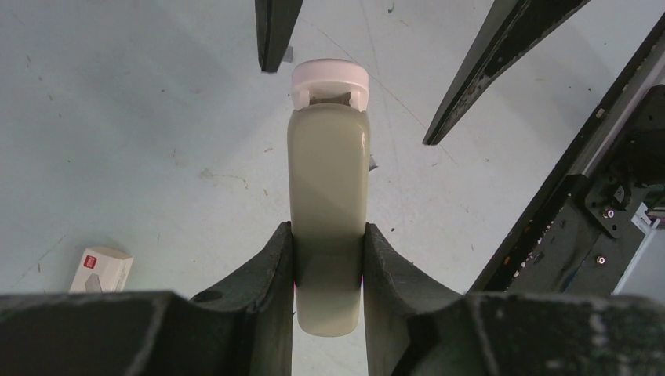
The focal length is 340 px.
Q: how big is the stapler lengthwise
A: 0.116 meters
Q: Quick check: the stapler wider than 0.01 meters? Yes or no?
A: yes
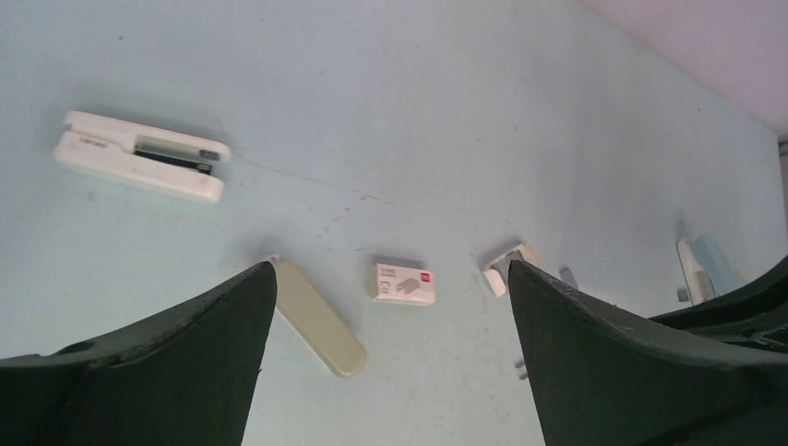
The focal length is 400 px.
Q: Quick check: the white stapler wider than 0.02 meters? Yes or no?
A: yes
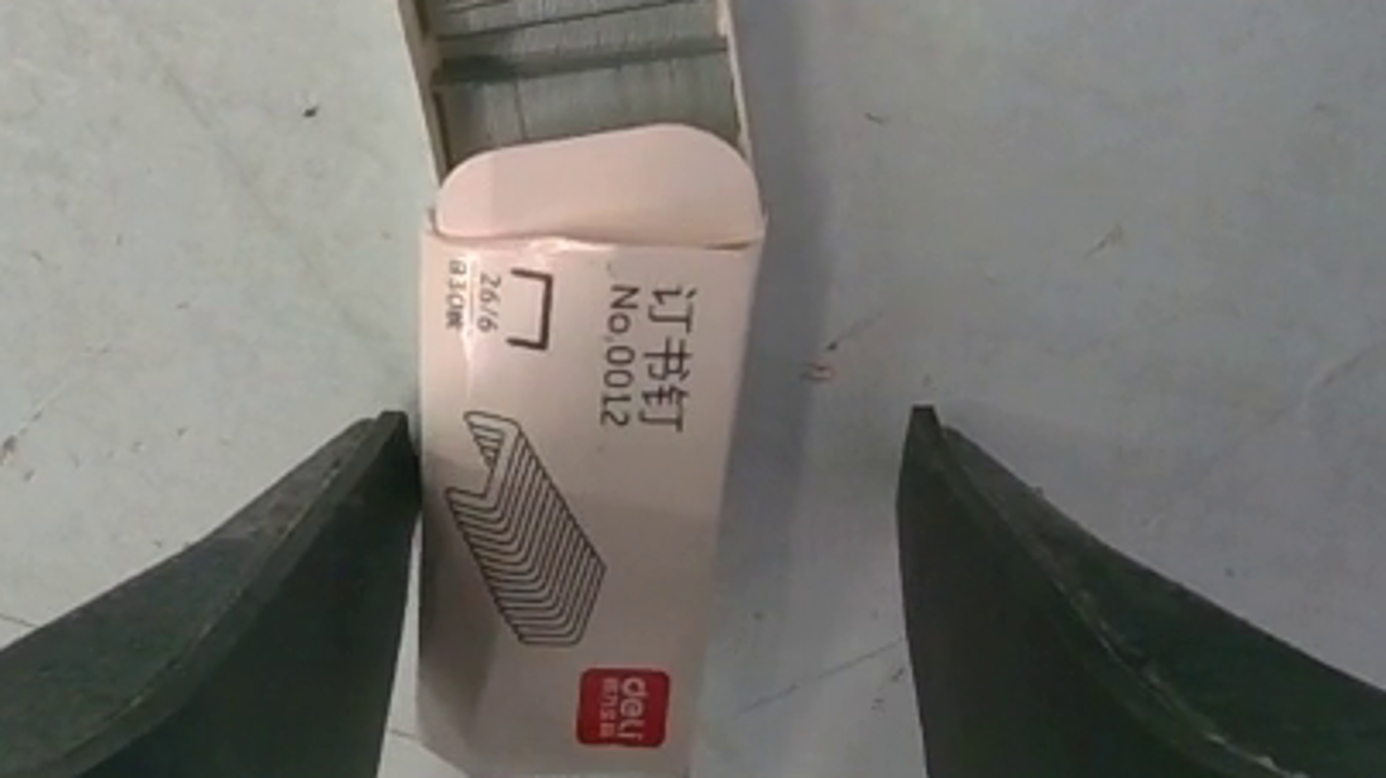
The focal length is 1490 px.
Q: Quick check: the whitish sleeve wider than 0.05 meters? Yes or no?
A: no
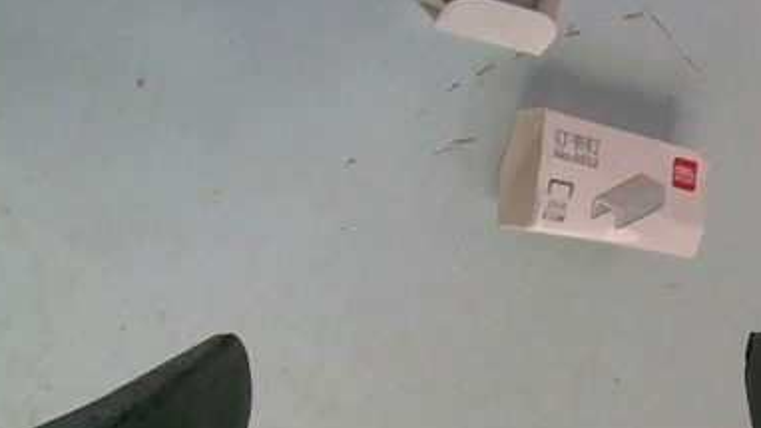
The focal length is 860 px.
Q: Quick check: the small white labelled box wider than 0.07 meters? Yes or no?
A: no
